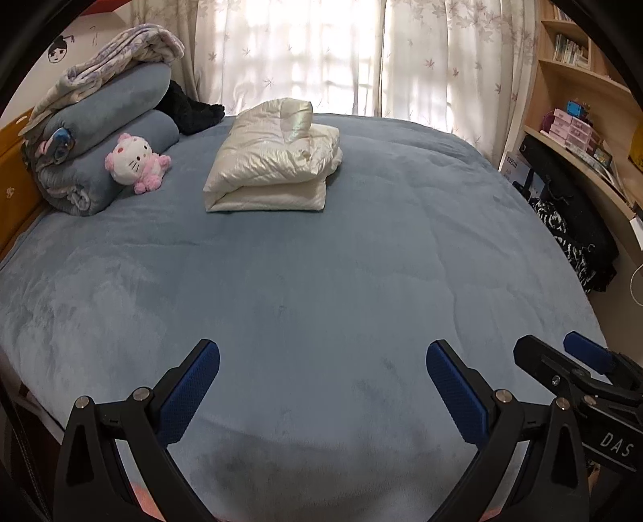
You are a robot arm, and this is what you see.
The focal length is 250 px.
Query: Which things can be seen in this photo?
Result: Bed, pillows, plush toy, folded white item, curtains, shelves, gripper
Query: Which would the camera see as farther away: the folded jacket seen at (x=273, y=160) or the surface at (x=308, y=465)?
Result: folded jacket seen at (x=273, y=160)
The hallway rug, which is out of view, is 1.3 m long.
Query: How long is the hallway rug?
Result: 1.3 m
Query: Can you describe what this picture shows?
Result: A two-armed black gripper with blue pads is held over a blue-grey bed, with a folded shiny white item, a pink and white plush toy and pillows near the far side, in front of curtained windows.
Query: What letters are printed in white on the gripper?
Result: The white letters on the gripper read DAS.
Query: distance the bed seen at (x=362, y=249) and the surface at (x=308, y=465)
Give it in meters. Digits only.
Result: 0.345
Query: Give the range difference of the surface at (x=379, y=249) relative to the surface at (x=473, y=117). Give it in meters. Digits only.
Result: -0.610
